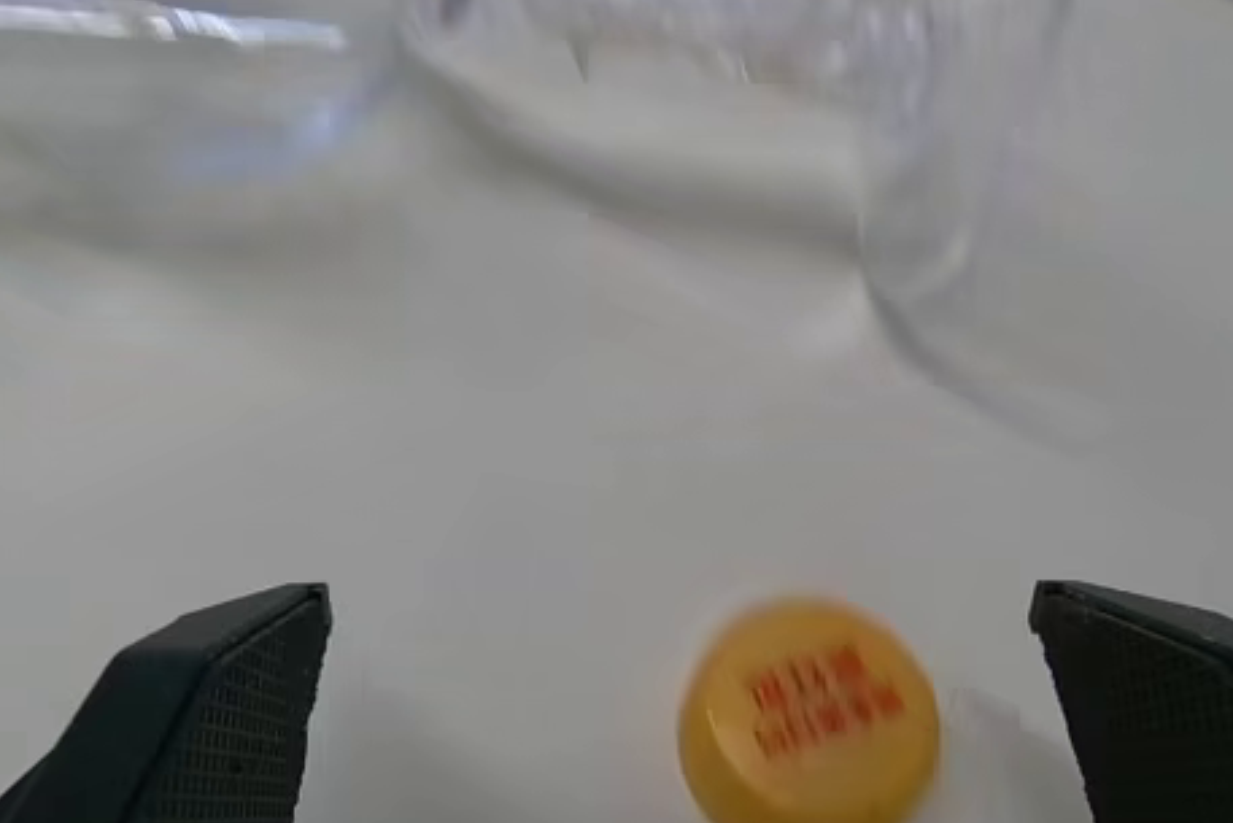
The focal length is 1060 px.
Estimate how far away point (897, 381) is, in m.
0.160
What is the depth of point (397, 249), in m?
0.164
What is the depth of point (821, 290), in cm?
16.9
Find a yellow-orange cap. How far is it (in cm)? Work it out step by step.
Pixel: (808, 724)
Edges: (716, 640), (897, 822)
Apparent span = √((897 - 716)² + (822 - 640)²) = 257 px
Real span ≈ 2.6 cm
Depth = focal length × real span / apparent span = 1060 × 2.6 / 257 = 10.7 cm
